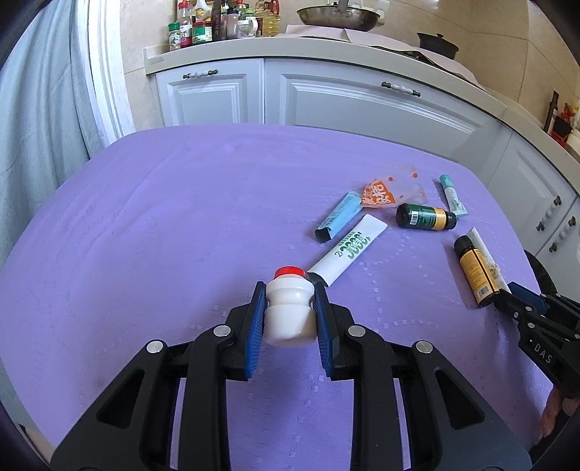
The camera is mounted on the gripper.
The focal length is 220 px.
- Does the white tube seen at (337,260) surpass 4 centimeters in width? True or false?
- False
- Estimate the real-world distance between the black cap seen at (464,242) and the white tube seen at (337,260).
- 13.3 centimeters
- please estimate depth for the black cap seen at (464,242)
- 16.7 centimeters
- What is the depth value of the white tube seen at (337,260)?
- 15.6 centimeters
